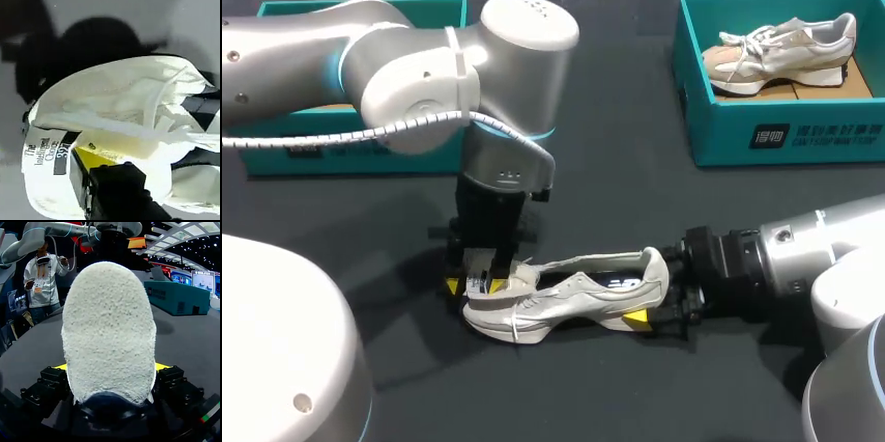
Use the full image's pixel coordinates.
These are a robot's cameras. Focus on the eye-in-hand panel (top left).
Is the point at (x=78, y=53) more than 7.3 cm from where the picture was taken?
A) Yes B) No
A
Give me the depth of the point at (x=7, y=41).
A) 15.2 cm B) 8.1 cm
A
How far from the camera would you say the point at (x=126, y=24) is?
A) 15.7 cm B) 4.8 cm C) 8.6 cm D) 2.6 cm
A
Say the depth of the point at (x=77, y=124).
A) 6.5 cm B) 12.6 cm C) 3.4 cm
B
What distance separates the point at (x=85, y=56) from the camera?
A) 6.3 cm B) 10.1 cm C) 16.3 cm
C
Kindly provide the distance between the point at (x=85, y=56) and the point at (x=126, y=24).
A) 9.1 cm B) 4.5 cm C) 1.1 cm D) 2.2 cm
B
